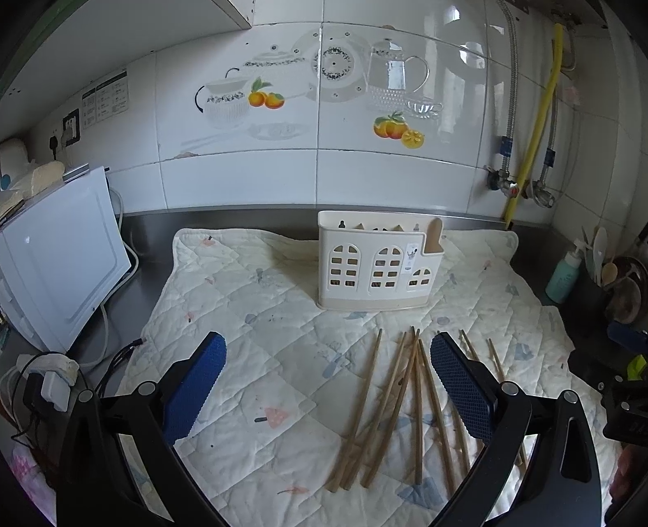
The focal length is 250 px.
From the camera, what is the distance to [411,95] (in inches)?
14.36

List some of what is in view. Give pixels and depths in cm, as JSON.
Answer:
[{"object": "steel table", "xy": [211, 213], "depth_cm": 46.1}]

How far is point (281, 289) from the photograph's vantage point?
43.8 cm

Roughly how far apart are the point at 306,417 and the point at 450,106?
552 mm

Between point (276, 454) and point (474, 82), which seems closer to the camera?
point (276, 454)

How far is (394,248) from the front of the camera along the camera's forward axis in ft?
1.110

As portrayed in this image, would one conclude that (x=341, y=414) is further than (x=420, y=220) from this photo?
No

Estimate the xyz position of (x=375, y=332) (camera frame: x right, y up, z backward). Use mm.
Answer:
(76, -102, -360)

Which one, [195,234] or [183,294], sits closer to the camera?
[183,294]

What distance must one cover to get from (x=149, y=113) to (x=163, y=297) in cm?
37.2

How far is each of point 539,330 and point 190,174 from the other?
2.444ft

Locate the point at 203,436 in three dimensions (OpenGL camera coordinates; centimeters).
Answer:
(-13.6, -19.2, -21.0)

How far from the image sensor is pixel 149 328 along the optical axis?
0.332 meters

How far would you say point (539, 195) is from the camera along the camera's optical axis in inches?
16.04

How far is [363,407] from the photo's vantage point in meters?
0.259

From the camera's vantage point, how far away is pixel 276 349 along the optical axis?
12.97 inches

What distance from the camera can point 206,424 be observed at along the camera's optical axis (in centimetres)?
22.3

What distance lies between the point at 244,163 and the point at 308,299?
0.277 meters
